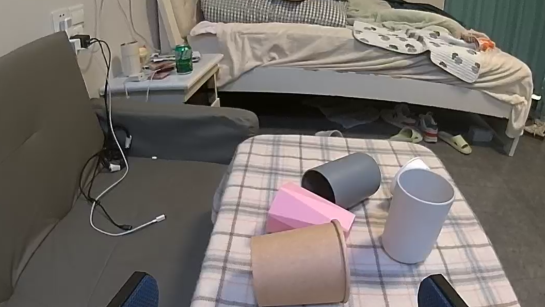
Q1. If the photo were flipped upside down, which of the dark grey cup located at 349,180 or the brown paper cup located at 300,266 would end up nearer the top edge?
A1. the brown paper cup

Q2. Turn the image a quarter turn counterclockwise. Which of the brown paper cup located at 300,266 or the dark grey cup located at 349,180 would then be further right?
A2. the brown paper cup

Q3. If the camera focused exactly on the dark grey cup located at 349,180, would the brown paper cup located at 300,266 be blurred because it lies in front of the focus or behind the focus?
A3. in front of the focus

